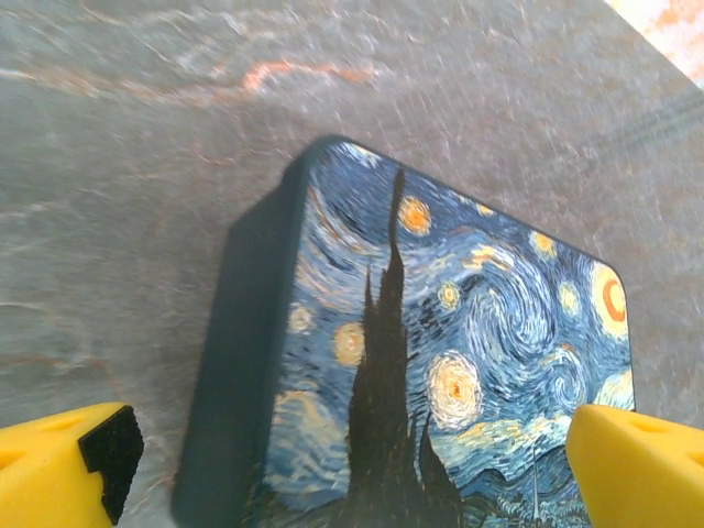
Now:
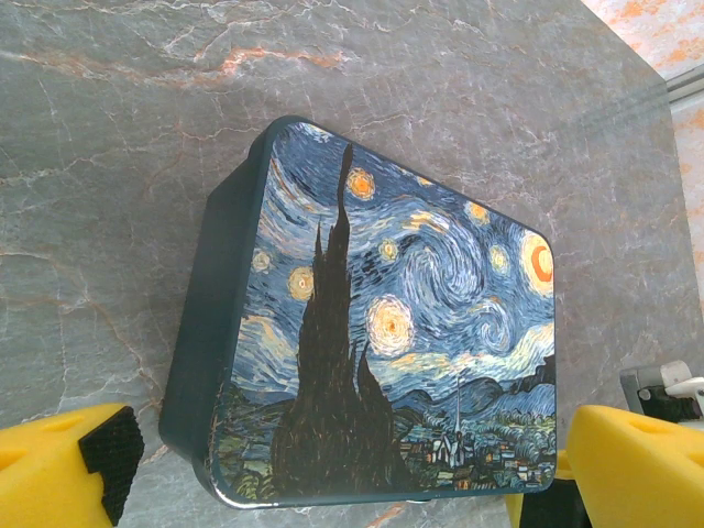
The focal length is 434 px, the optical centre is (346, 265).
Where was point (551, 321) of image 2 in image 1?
[628, 369]
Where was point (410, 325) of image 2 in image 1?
[477, 386]
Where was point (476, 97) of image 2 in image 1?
[514, 111]
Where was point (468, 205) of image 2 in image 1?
[532, 235]
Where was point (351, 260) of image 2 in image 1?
[407, 310]
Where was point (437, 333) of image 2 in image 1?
[507, 395]
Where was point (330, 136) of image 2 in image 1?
[378, 159]
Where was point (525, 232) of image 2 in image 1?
[594, 264]
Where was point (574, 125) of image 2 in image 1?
[615, 140]
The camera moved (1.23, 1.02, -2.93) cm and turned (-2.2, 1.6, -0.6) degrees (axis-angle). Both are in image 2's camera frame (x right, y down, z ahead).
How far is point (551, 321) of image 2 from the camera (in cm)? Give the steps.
In image 1: (628, 369)
Lens distortion: small
With the camera's turn undone = (628, 369) rotated by (2.2, -1.6, 0.6) degrees = (608, 353)
Parallax in x = 608 - 551 = 57 px
Pixels from centre = 608 - 346 = 262 px
Depth = (focal length × move right - pixels from centre × move ahead) / parallax = (434 × 1.23 - 262 × (-2.93)) / 57 = (533.82 - (-767.66)) / 57 = 1301.48 / 57 = 22.8 cm
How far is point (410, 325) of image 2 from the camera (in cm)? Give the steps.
In image 1: (477, 386)
Lens distortion: small
With the camera's turn undone = (477, 386) rotated by (2.2, -1.6, 0.6) degrees = (462, 369)
Parallax in x = 462 - 410 = 52 px
Pixels from centre = 462 - 346 = 116 px
Depth = (focal length × move right - pixels from centre × move ahead) / parallax = (434 × 1.23 - 116 × (-2.93)) / 52 = (533.82 - (-339.88)) / 52 = 873.7 / 52 = 16.8 cm
